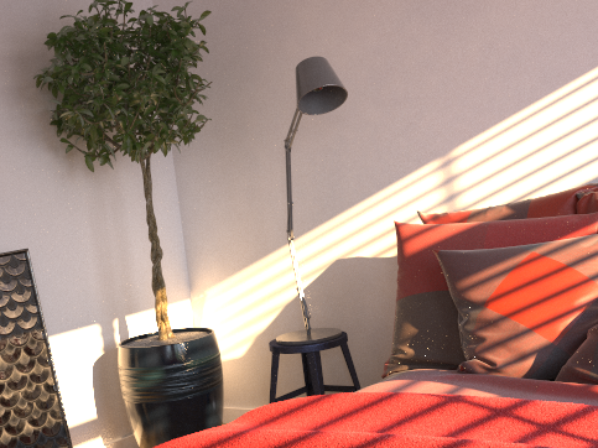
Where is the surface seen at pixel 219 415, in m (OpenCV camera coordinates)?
(-0.34, 0.82, 4.69)

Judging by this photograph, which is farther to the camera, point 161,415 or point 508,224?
point 161,415

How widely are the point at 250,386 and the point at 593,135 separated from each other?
209 centimetres

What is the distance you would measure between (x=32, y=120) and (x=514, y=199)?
204 centimetres

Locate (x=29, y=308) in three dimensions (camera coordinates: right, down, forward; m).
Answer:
(-1.07, 0.34, 4.37)

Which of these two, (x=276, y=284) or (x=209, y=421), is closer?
(x=209, y=421)

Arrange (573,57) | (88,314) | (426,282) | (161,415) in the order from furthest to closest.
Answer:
(88,314), (161,415), (573,57), (426,282)

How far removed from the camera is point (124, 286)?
504 cm

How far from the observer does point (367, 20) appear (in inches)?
180

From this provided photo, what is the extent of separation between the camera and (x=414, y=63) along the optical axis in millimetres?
4463

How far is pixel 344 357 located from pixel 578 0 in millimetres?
1754

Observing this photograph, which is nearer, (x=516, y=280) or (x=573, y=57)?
(x=516, y=280)

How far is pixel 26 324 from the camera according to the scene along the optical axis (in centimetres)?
435

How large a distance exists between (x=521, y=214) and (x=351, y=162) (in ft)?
3.23

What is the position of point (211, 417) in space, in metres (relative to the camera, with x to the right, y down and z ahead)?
(-0.37, 0.82, 4.63)

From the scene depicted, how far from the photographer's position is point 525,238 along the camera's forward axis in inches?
147

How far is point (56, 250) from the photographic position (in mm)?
4741

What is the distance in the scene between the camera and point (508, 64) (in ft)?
13.8

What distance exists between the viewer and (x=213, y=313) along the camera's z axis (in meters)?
5.31

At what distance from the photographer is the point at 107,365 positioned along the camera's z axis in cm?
493

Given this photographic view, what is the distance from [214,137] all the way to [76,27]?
96 centimetres

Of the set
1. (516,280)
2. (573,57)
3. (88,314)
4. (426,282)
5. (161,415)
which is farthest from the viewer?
(88,314)

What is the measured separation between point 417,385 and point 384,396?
454 millimetres
